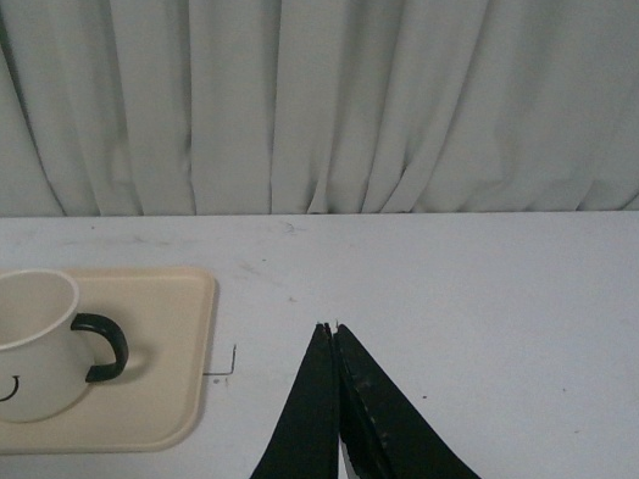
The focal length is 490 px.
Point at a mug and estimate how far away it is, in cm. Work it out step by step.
Position in the image: (12, 328)
Edge pixels: (1, 276), (71, 403)
Apparent span = √((71 - 1)² + (403 - 276)²) = 145 px
True span ≈ 11.5 cm
Distance from the camera = focal length × true span / apparent span = 490 × 11.5 / 145 = 38.9 cm
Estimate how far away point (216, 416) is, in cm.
38.9
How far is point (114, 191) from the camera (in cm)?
63.5
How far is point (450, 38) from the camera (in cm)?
50.2
